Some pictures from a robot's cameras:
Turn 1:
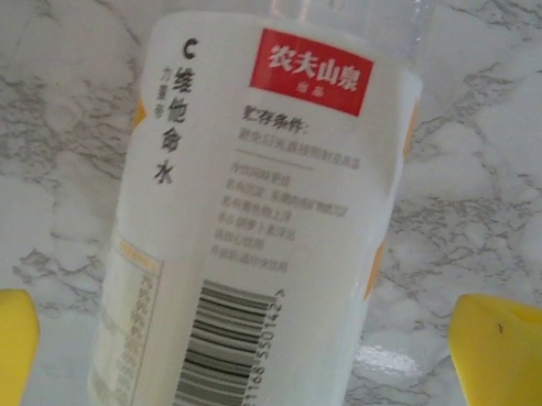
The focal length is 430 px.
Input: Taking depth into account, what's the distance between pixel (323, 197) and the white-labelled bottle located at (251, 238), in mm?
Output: 15
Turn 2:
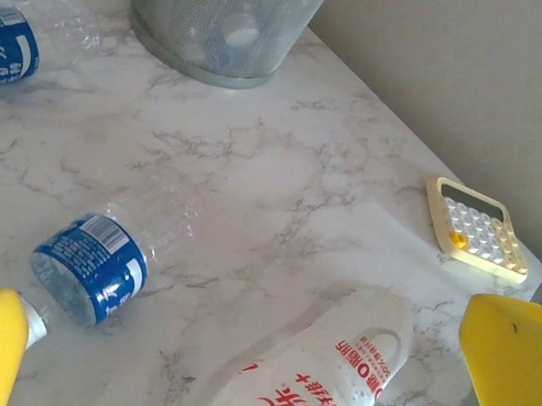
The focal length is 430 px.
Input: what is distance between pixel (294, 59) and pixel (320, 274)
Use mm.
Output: 369
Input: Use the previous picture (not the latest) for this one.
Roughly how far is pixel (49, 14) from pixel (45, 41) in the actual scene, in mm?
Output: 8
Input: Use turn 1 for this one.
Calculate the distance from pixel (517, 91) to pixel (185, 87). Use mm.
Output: 129
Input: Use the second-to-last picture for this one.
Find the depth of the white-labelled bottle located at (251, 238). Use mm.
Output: 79
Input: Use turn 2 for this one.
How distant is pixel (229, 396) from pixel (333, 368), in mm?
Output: 75
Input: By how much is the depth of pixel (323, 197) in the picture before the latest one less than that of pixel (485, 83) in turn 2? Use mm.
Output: 568
